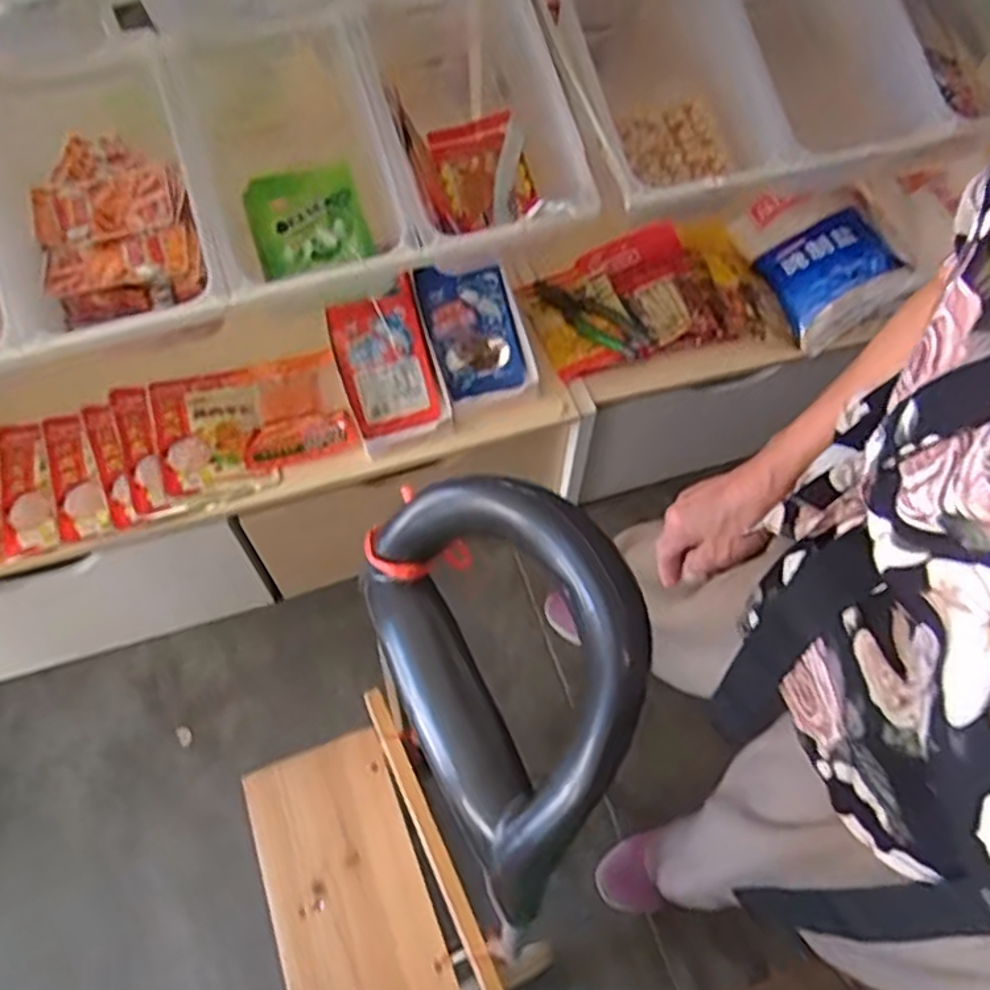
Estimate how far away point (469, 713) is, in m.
0.34
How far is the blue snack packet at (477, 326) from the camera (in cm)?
107.8
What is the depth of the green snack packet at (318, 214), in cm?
91.6
